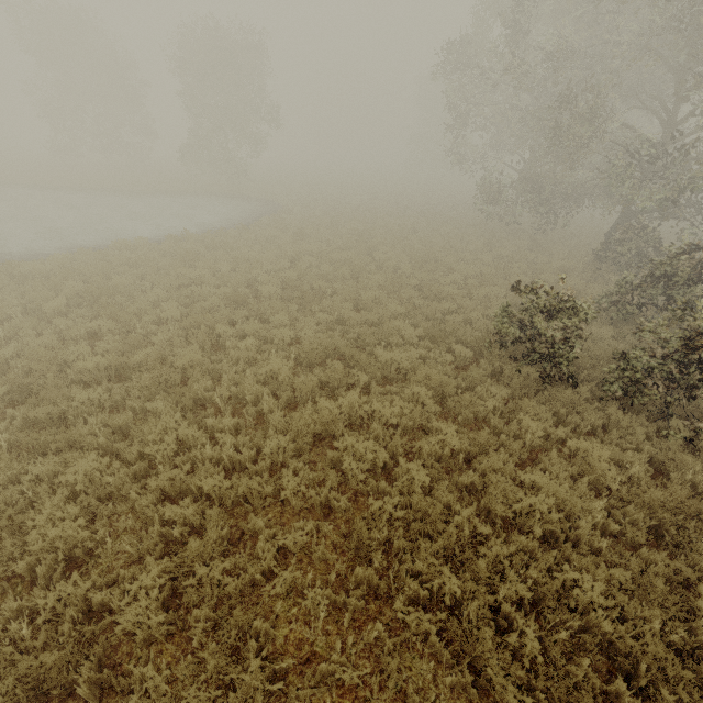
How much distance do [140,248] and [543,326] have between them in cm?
1503

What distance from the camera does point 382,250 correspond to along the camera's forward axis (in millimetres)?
16594

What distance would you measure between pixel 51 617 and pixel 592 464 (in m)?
7.82

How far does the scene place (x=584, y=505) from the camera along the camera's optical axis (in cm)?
536

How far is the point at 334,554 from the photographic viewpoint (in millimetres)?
4867

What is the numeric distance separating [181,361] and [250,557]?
14.3 ft

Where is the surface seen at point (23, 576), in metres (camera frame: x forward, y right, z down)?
(4.38, -4.08, 2.80)

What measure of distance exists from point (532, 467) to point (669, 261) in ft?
25.4

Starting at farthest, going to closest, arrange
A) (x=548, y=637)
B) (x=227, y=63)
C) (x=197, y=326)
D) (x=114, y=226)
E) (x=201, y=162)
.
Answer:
(x=201, y=162) → (x=227, y=63) → (x=114, y=226) → (x=197, y=326) → (x=548, y=637)

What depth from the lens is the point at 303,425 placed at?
6.37m

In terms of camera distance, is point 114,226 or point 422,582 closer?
point 422,582

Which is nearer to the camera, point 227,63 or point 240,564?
point 240,564

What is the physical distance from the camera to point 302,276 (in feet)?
42.5

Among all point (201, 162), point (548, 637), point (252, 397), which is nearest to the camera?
point (548, 637)

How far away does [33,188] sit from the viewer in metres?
26.2

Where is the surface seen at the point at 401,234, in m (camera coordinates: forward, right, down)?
(20.28, 2.88, -6.75)

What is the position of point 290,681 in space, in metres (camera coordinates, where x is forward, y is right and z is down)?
(3.71, -0.64, 3.48)

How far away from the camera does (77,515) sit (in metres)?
4.72

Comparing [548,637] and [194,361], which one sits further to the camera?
[194,361]

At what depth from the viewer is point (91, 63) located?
30031mm

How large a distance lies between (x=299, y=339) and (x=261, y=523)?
219 inches

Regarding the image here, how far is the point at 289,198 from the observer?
90.7 ft

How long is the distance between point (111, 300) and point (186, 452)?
6008mm
